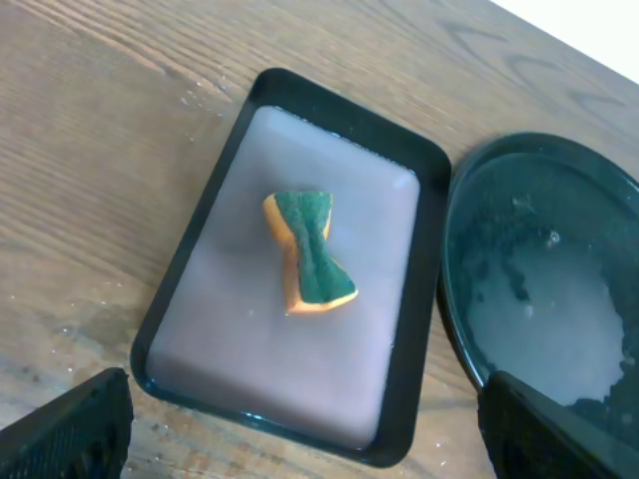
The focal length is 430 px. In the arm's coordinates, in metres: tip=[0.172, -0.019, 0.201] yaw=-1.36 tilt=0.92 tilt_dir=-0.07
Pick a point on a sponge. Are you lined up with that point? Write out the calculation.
Sponge: at (320, 288)
Where the gripper would land if lowered straight down: (192, 414)
Offset right in the image ≈ 0.076 m
Offset up in the image ≈ 0.084 m
Image right, in the arm's axes = (cos(yaw), sin(yaw)) = (cos(-1.36), sin(-1.36)) = (0.209, -0.978)
Image up, in the arm's axes = (-sin(yaw), cos(yaw)) = (0.978, 0.209)
Move = offset right × image right + offset up × image up = 0.076 × (0.209, -0.978) + 0.084 × (0.978, 0.209) = (0.098, -0.057) m
New position = tip + move = (0.172, -0.019) + (0.098, -0.057) = (0.270, -0.076) m
Length of the move = √(0.098² + (-0.057)²) = 0.113 m
Lined up (within 0.02 m)? 0.113 ≥ 0.02, so no
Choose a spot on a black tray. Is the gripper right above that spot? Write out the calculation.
Black tray: at (284, 91)
Where the gripper would land if lowered straight down: (192, 414)
Offset right in the image ≈ 0.046 m
Offset up in the image ≈ 0.256 m
Image right, in the arm's axes = (cos(yaw), sin(yaw)) = (cos(-1.36), sin(-1.36)) = (0.209, -0.978)
Image up, in the arm's axes = (-sin(yaw), cos(yaw)) = (0.978, 0.209)
Move = offset right × image right + offset up × image up = 0.046 × (0.209, -0.978) + 0.256 × (0.978, 0.209) = (0.260, 0.009) m
New position = tip + move = (0.172, -0.019) + (0.260, 0.009) = (0.432, -0.010) m
Length of the move = √(0.260² + 0.009²) = 0.260 m
Lined up (within 0.02 m)? 0.260 ≥ 0.02, so no
